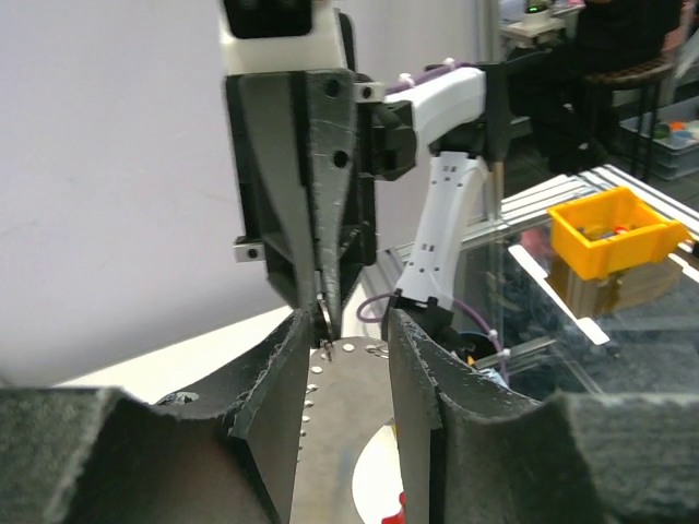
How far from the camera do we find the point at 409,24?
618 mm

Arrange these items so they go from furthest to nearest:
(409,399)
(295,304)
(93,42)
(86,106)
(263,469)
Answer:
1. (86,106)
2. (93,42)
3. (295,304)
4. (409,399)
5. (263,469)

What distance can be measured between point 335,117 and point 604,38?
5.780ft

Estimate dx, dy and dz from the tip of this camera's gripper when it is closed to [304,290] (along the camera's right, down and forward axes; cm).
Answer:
(-1.8, -0.8, 2.3)

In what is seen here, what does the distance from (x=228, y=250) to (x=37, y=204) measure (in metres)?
0.29

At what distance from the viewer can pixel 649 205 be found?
0.70m

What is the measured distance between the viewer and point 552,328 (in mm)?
621

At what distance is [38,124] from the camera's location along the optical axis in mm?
566

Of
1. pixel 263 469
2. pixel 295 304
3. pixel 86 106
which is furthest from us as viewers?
pixel 86 106

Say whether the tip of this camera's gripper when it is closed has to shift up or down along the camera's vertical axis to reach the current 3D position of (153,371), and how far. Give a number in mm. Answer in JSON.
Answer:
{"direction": "down", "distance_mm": 166}

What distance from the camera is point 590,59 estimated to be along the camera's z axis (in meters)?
1.58

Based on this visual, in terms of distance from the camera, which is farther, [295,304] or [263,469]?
[295,304]

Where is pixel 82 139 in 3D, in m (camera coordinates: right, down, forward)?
(-0.371, -0.177, 0.588)

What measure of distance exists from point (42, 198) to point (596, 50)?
177.7 centimetres

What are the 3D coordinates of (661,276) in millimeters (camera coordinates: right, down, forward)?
(474, 16, 644)

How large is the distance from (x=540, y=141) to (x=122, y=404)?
7.705 feet

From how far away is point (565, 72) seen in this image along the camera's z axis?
1713mm

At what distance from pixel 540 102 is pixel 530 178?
0.36m

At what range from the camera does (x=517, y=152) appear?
234.2cm

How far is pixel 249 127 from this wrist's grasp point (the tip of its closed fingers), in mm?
101

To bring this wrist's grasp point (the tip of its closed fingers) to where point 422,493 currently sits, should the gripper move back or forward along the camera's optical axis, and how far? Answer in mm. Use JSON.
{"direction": "back", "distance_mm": 72}

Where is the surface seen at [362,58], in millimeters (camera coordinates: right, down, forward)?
(18, -309, 632)

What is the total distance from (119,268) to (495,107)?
633mm

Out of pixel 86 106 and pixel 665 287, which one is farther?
pixel 665 287

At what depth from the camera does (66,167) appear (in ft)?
1.99

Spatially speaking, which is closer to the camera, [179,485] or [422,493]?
[179,485]

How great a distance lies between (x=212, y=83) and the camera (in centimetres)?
59.0
